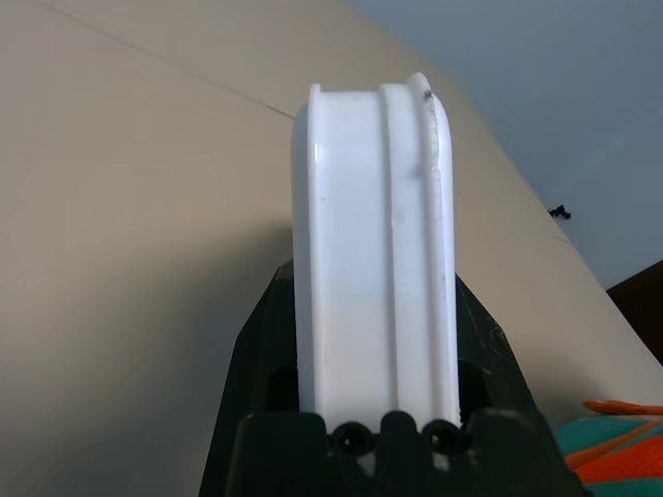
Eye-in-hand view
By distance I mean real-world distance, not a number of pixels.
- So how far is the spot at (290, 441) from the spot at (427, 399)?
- Taking depth into account, the spot at (290, 441) and the spot at (427, 399) are 2.3 cm apart.
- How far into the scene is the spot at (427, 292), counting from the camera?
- The spot at (427, 292) sits 6.8 cm from the camera.
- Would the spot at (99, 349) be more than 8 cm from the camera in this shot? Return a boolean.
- true
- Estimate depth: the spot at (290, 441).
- The camera sees the spot at (290, 441) at a depth of 6.1 cm.
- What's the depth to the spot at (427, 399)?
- The camera sees the spot at (427, 399) at a depth of 6.7 cm.
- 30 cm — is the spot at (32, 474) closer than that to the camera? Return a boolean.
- true
